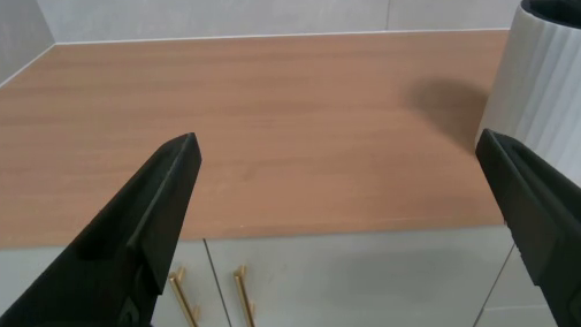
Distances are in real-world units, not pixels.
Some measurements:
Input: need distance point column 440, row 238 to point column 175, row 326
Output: Best guess: 43.1 cm.
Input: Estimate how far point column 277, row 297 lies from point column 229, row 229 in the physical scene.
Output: Roughly 17.8 cm.
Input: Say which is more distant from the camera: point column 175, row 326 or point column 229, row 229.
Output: Point column 175, row 326 lies farther out.
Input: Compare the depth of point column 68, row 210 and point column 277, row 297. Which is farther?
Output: Point column 277, row 297 is the farther one.
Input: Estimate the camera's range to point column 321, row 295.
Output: Approximately 54.6 cm.
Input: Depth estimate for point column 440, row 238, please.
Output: Roughly 45.6 cm from the viewpoint.
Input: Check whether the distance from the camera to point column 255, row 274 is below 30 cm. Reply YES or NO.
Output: NO
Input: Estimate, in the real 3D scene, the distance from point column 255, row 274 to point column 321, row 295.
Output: ~10.8 cm
